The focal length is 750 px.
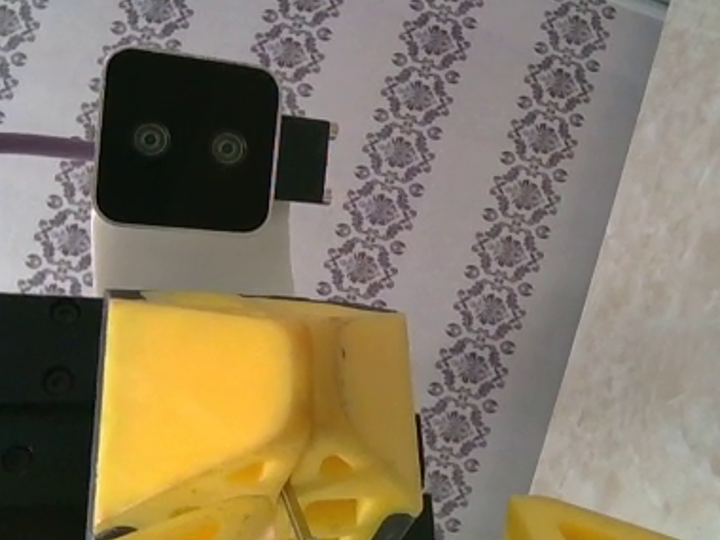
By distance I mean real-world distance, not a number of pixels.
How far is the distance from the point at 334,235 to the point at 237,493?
2.069 feet

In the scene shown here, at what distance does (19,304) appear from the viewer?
0.535ft

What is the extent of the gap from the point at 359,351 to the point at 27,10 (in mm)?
745

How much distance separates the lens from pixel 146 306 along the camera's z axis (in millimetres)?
113

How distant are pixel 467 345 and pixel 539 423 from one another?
0.103m

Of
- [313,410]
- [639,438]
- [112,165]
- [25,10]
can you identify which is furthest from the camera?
[25,10]

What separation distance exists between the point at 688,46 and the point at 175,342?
617 millimetres

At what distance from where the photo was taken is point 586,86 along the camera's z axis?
2.442 ft

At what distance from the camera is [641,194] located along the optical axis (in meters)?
0.613

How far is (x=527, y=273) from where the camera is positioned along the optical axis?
73.5 centimetres

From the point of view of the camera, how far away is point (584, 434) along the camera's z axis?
1.892 feet

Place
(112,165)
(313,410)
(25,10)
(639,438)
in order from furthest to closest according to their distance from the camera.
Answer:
(25,10) → (639,438) → (112,165) → (313,410)

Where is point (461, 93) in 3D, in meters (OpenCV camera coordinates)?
(0.102, -0.177, 0.740)

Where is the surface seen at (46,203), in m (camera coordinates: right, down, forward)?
(-0.299, -0.064, 0.720)

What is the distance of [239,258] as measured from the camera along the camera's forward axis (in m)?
0.189

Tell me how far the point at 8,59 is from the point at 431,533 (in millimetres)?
706

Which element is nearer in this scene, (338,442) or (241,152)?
(338,442)

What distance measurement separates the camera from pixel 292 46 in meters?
0.735

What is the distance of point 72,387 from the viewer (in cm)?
16.1

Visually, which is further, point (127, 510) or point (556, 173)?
point (556, 173)

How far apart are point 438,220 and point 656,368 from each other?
296mm

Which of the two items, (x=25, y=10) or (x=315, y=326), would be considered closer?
(x=315, y=326)

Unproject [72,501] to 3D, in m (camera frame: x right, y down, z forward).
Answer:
(-0.059, 0.048, 0.156)
